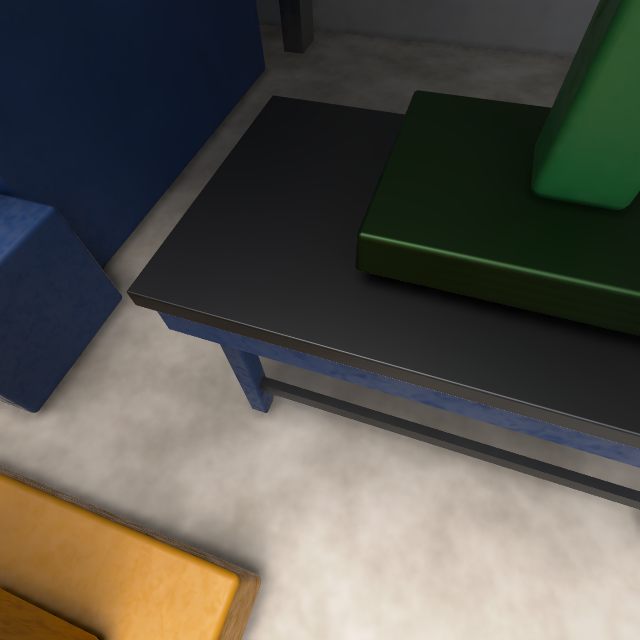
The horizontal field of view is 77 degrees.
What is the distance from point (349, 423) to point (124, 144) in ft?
5.381

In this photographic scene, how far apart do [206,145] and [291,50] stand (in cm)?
128.1

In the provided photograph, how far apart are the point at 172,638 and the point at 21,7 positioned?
1917 millimetres

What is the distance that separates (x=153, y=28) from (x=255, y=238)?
1.660 meters

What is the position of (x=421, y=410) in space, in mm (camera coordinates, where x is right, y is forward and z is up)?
(383, 1517, -342)

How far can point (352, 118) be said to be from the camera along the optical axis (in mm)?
1152

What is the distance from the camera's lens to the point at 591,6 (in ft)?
8.749

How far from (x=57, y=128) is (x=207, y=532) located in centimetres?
159.8

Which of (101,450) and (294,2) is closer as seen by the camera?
(101,450)

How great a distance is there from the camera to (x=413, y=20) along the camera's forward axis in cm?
305.5

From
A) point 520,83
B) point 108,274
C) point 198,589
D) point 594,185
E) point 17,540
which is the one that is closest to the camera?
point 594,185

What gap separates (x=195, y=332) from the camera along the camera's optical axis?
0.902 meters

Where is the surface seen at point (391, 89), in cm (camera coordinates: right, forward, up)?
(49.5, 277.9, 159.5)

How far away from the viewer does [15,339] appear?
1.394 m

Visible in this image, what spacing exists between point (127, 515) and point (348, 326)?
112.6 centimetres

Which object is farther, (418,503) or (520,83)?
(520,83)

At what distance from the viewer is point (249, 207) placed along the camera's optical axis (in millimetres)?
963

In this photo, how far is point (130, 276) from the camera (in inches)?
76.43

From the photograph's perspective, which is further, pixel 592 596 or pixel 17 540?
pixel 592 596

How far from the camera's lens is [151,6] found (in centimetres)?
183.9

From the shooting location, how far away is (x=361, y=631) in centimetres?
116.3

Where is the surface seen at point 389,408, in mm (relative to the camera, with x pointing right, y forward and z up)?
(264, 1526, -336)

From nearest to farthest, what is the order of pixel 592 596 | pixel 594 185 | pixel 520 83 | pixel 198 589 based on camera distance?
pixel 594 185, pixel 198 589, pixel 592 596, pixel 520 83
